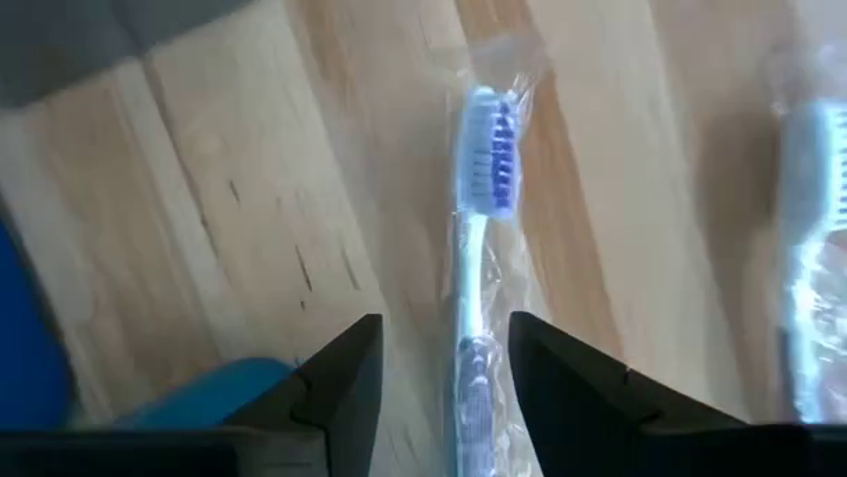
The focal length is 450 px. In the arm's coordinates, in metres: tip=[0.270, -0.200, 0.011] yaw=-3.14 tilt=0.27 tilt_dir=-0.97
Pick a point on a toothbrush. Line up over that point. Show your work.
Toothbrush: pixel (489, 172)
Spot straight below the gripper: (457, 303)
Error right in the picture ~ 0.008 m
Error up in the picture ~ 0.037 m
Picture right, in the arm's axes = (cos(yaw), sin(yaw)) = (cos(-3.14), sin(-3.14)) = (-1.000, -0.002)
Picture up, in the arm's axes = (-sin(yaw), cos(yaw)) = (0.002, -1.000)
Move = error right * picture right + error up * picture up = 0.008 * (-1.000, -0.002) + 0.037 * (0.002, -1.000) = (-0.008, -0.037) m
New position = tip + move = (0.270, -0.200) + (-0.008, -0.037) = (0.262, -0.237) m
Length of the move = sqrt((-0.008)**2 + (-0.037)**2) = 0.038 m
Lined up before the move (within 0.02 m)? 0.038 >= 0.02, so no
